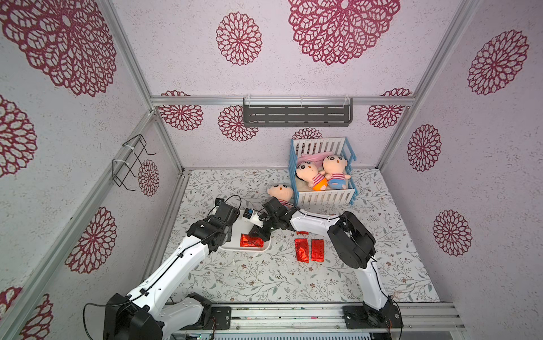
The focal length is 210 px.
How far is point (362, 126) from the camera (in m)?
1.091
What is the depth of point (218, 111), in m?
1.008
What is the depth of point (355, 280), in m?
0.845
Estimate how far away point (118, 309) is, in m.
0.391
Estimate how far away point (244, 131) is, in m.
1.098
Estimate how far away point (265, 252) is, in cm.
90.8
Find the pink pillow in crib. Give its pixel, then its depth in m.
(317, 158), 1.136 m
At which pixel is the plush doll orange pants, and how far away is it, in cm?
(306, 171), 104.1 cm
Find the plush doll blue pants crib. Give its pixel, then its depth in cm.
(335, 165), 102.7 cm
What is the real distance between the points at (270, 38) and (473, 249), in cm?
102.8
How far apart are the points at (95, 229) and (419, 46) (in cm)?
133.1
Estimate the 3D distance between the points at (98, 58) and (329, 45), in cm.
80.1
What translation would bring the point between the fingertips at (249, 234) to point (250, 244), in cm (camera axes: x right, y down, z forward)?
0.7, 4.0, -1.8
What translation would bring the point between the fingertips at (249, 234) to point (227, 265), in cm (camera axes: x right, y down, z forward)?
-8.8, 12.1, -4.1
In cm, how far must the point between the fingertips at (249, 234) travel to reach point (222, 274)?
19.3
